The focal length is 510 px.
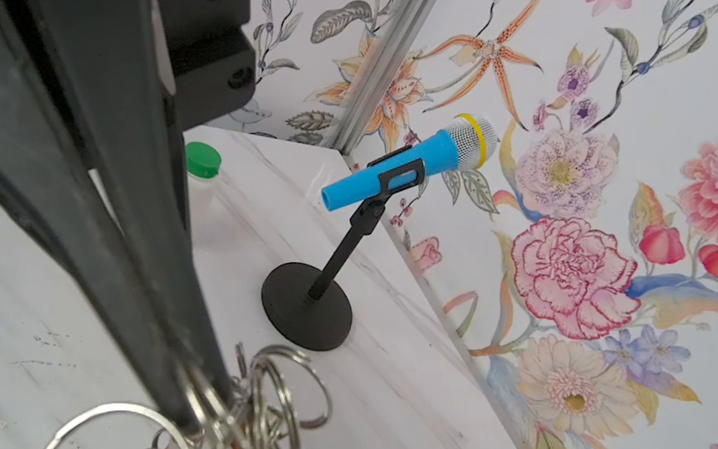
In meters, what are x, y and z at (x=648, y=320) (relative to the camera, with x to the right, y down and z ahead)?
(0.308, 0.098, 0.582)

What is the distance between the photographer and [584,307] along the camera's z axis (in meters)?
0.632

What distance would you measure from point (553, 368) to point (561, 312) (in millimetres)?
66

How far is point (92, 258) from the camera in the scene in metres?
0.069

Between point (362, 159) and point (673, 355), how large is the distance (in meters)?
0.562

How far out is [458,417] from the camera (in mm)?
603

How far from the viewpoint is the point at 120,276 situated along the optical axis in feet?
0.230

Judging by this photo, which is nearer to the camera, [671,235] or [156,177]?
[156,177]

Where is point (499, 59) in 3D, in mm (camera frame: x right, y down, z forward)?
(191, -215, 746)

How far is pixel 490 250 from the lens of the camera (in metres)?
0.733

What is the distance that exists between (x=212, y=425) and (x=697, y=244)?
0.600m

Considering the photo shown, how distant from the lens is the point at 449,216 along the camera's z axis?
79.1 centimetres

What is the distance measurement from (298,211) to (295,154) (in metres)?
0.143

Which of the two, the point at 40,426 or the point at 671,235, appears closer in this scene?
the point at 40,426

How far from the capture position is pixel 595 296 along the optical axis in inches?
24.58

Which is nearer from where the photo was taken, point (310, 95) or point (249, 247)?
point (249, 247)

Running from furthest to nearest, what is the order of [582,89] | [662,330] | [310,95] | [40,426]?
[310,95] > [582,89] > [662,330] > [40,426]

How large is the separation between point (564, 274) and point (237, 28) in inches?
23.62

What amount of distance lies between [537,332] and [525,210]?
149 mm

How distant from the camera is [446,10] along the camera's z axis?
821 millimetres

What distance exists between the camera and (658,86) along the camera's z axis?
592mm

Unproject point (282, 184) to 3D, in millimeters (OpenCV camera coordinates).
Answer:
(-119, -55, 752)

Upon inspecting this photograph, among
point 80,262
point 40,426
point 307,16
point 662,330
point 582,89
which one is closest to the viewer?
point 80,262
